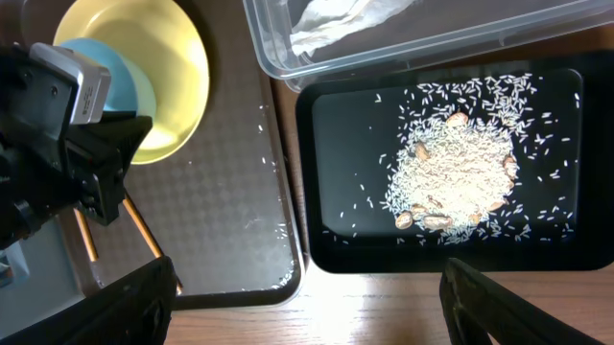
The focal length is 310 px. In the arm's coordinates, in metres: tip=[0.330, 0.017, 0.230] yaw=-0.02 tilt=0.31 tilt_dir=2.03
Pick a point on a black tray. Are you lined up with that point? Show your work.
Black tray: pixel (343, 145)
Where the gripper would land: (339, 170)
Gap right in the picture ≈ 0.004 m
Gap up in the picture ≈ 0.027 m
Picture right, in the arm's axes = (cos(yaw), sin(yaw)) = (cos(-0.02), sin(-0.02)) = (1.000, -0.020)
Picture up, in the arm's axes = (-sin(yaw), cos(yaw)) = (0.020, 1.000)
Move = gap right × picture right + gap up × picture up = 0.004 × (1.000, -0.020) + 0.027 × (0.020, 1.000) = (0.005, 0.027) m
New position = tip + move = (0.330, 0.017) + (0.005, 0.027) = (0.335, 0.044) m
Length of the move = √(0.005² + 0.027²) = 0.027 m
Lined up (within 0.02 m)? 0.027 ≥ 0.02, so no
